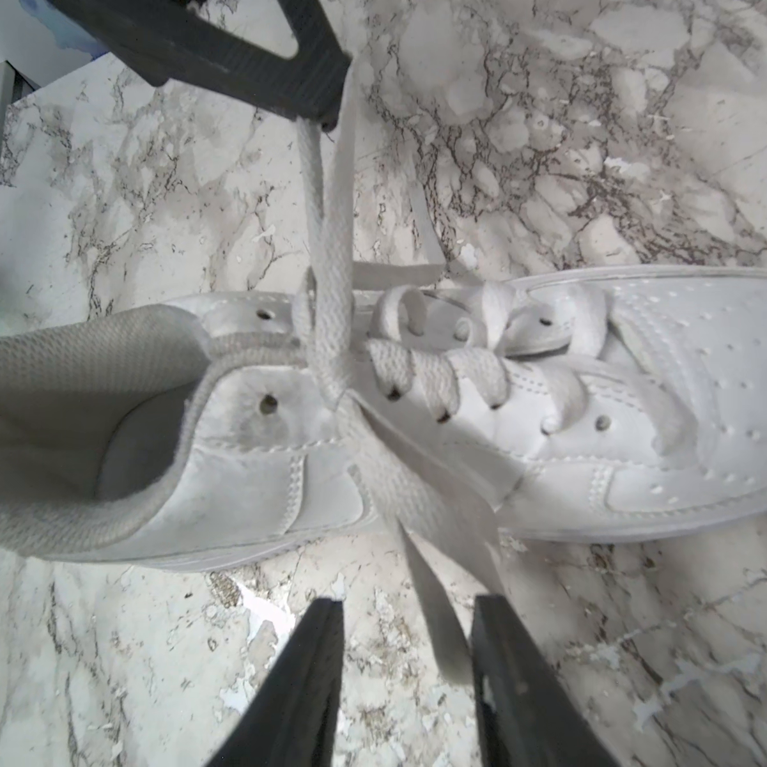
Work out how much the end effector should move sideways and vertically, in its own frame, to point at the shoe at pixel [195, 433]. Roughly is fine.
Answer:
The gripper should go 5 cm left and 3 cm up.
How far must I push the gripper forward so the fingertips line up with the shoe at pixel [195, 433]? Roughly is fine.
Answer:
2 cm from the fingertips.
